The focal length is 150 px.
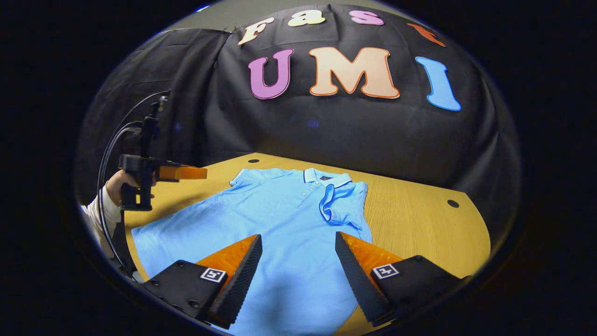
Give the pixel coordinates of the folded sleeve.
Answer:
(336, 200)

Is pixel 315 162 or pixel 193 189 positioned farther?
pixel 315 162

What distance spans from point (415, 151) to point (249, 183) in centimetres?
63.9

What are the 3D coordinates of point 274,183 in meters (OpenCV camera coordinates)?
(-0.081, 0.041, 0.476)

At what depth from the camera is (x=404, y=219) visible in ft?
0.91

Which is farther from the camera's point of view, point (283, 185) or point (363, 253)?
point (283, 185)

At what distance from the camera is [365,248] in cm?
10.1

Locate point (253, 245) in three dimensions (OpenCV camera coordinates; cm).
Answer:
(-4.1, 7.5, 11.4)

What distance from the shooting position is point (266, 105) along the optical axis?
66.9 cm

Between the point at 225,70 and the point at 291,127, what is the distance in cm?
68.4

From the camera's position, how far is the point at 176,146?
0.65m

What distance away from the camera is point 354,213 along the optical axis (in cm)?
29.6

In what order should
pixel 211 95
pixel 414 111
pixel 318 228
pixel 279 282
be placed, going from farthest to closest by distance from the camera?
1. pixel 211 95
2. pixel 414 111
3. pixel 318 228
4. pixel 279 282

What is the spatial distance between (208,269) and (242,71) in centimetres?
94.9

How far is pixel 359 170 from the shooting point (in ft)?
1.98

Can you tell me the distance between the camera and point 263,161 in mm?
696

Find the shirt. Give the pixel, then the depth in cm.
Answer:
[280, 210], 33.7 cm

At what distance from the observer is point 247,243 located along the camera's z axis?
117mm

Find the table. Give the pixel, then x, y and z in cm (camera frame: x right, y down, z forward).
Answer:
(419,219), at (30.6, 13.6, 26.5)

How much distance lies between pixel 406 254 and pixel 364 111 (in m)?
0.55
